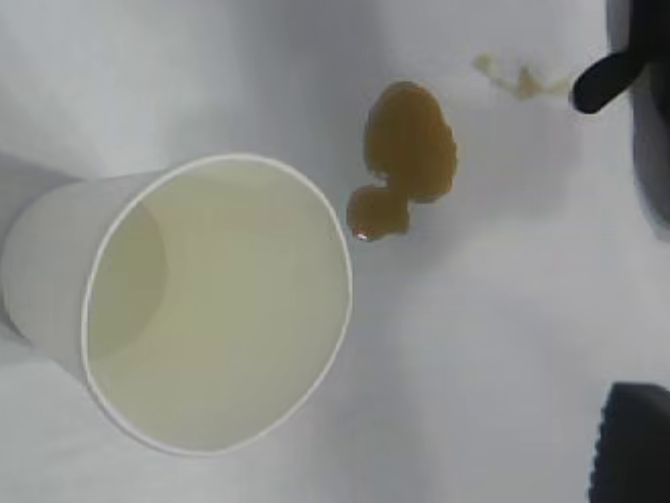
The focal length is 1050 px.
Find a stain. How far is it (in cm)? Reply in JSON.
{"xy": [410, 147], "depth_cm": 36.9}
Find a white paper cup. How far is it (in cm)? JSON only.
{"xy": [188, 290], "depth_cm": 32.1}
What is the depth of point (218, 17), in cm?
32.5
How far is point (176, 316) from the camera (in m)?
0.317
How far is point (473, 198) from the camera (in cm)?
38.8
